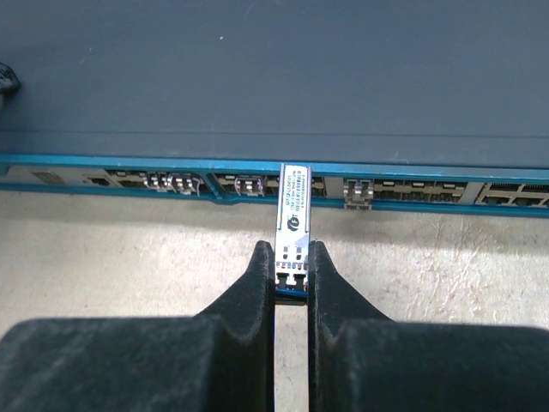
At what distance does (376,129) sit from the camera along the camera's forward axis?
0.18 m

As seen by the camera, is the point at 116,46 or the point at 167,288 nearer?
the point at 167,288

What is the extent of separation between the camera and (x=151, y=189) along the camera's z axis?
0.751 feet

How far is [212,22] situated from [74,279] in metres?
0.18

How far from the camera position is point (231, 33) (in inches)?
8.99

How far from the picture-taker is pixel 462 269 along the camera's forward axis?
0.18 meters

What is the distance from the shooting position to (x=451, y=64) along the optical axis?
0.601 feet

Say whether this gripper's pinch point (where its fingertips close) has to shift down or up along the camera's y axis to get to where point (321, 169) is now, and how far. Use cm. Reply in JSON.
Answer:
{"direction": "up", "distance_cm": 4.5}

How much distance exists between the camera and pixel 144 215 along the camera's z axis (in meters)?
0.23

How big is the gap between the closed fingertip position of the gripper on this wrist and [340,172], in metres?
0.06

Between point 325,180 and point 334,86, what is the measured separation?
0.05 metres

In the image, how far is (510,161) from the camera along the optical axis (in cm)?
15.4

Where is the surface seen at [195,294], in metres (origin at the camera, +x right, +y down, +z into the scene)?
(-0.043, 0.048, 0.204)

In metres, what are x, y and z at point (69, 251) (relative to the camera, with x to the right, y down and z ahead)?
(-0.125, 0.028, 0.234)

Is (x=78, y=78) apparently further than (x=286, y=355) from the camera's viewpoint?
Yes

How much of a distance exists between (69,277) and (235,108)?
5.49 inches

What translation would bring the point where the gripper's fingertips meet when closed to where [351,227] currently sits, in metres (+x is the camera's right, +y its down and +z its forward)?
(0.035, -0.016, 0.054)

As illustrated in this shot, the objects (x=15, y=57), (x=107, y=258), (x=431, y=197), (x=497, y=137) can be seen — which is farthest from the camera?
(x=15, y=57)

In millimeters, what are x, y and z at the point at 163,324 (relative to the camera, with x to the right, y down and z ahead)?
(-11, 11, 37)

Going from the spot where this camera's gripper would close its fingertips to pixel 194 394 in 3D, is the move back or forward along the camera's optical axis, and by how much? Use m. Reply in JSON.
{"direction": "back", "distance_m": 0.110}

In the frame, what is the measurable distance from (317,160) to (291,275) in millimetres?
64

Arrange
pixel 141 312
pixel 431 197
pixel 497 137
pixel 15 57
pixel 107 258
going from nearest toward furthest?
pixel 497 137 < pixel 431 197 < pixel 141 312 < pixel 107 258 < pixel 15 57

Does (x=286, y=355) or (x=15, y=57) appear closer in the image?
(x=286, y=355)

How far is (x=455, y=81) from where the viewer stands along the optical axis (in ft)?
0.58

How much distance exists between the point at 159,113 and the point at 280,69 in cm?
7.1

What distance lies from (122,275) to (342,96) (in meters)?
0.16

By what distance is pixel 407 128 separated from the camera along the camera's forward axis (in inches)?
6.77
